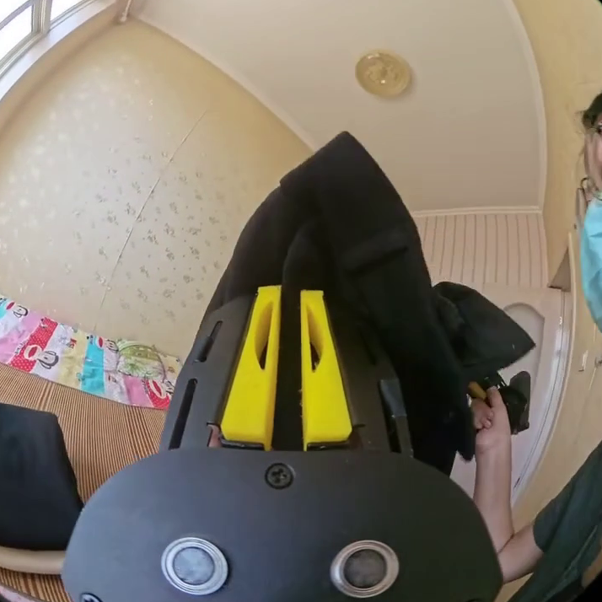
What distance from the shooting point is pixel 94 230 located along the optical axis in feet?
4.55

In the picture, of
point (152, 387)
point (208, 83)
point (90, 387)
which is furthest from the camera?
point (208, 83)

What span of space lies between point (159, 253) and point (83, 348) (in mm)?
1040

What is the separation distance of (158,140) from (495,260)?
164.04 inches

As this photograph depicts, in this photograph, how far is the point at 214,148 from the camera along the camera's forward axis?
2.03 meters

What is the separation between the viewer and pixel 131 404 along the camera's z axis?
0.94 meters

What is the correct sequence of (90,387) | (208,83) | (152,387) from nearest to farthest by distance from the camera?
(90,387), (152,387), (208,83)

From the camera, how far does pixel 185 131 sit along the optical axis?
1.75 m

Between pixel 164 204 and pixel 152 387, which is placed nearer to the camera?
pixel 152 387

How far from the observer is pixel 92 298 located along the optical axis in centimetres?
145.5

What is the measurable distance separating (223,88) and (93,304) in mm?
2570

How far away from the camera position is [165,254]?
189.7cm

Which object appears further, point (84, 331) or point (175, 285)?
point (175, 285)

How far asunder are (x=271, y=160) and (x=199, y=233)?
1314 mm

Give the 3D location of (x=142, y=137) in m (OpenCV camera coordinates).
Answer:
(-1.372, -1.421, 1.475)

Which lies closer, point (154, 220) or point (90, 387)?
point (90, 387)

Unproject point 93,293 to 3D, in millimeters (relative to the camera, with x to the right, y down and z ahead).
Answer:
(-1662, -43, 1459)

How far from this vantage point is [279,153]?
2.66 metres

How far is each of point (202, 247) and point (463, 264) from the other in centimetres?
336.1

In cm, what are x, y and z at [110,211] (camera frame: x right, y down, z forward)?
(-153.1, -71.7, 145.6)

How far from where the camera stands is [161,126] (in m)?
1.57

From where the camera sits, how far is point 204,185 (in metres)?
2.05

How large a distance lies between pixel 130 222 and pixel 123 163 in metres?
0.52
